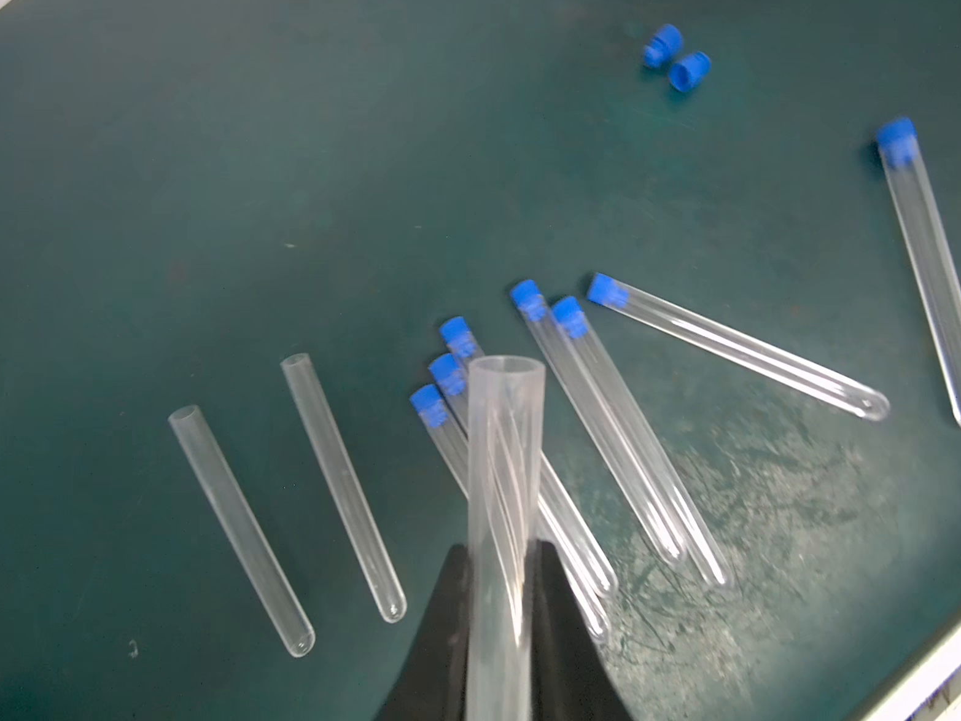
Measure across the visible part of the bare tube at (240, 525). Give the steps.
Real size ~ 15.1 cm
Edge pixels: (180, 409), (306, 652)
Apparent size = sqrt((306 - 180)**2 + (652 - 409)**2) = 274 px
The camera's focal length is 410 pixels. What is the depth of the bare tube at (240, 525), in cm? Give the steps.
Distance from the camera = focal length * real size / apparent size = 410 * 15.1 / 274 = 22.6 cm
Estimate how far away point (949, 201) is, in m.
0.23
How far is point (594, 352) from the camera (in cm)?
22.9
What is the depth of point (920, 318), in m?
0.22
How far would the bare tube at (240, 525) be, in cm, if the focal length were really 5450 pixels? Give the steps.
Distance from the camera = focal length * real size / apparent size = 5450 * 15.1 / 274 = 300.3 cm
